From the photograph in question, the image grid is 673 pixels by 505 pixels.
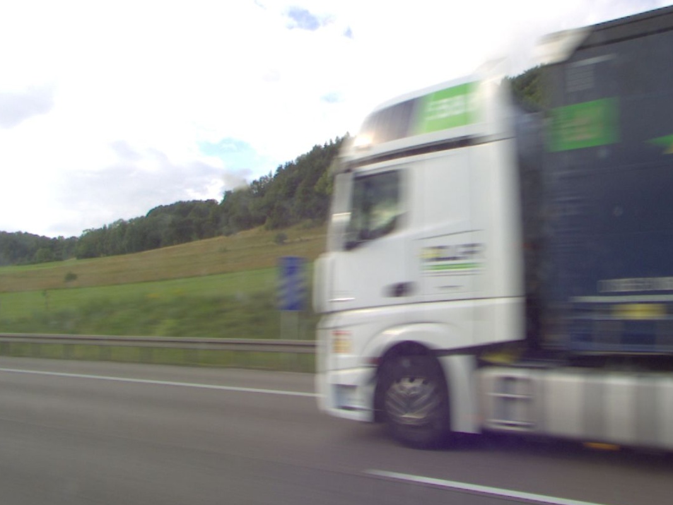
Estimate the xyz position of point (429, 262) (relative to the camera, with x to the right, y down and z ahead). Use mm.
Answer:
(993, 107, 6534)

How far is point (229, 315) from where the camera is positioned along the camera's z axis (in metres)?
24.1

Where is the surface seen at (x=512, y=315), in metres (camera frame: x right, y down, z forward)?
(1.73, 0.59, 5.93)

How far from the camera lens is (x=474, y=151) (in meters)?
6.31

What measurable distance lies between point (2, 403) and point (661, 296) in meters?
10.0

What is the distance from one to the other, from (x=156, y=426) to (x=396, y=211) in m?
4.22

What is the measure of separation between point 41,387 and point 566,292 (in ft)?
36.0

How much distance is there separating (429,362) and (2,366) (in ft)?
49.2

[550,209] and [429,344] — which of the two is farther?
[429,344]

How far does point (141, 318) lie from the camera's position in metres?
26.6

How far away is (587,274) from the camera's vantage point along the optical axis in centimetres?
662

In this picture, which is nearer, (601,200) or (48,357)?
(601,200)

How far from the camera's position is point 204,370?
51.7ft

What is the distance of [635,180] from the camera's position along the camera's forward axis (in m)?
5.30

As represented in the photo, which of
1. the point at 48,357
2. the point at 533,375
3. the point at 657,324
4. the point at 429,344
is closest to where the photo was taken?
the point at 657,324

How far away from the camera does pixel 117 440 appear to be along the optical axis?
7264mm

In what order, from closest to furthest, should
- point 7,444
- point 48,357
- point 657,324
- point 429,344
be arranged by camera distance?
point 657,324 → point 429,344 → point 7,444 → point 48,357

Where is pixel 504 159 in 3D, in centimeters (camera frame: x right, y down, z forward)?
(166, -88, 607)

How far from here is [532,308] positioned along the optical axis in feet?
19.1

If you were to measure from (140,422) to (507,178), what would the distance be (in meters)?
5.74

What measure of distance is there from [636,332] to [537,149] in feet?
6.23

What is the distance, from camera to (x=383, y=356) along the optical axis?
680cm

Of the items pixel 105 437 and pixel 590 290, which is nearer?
pixel 590 290
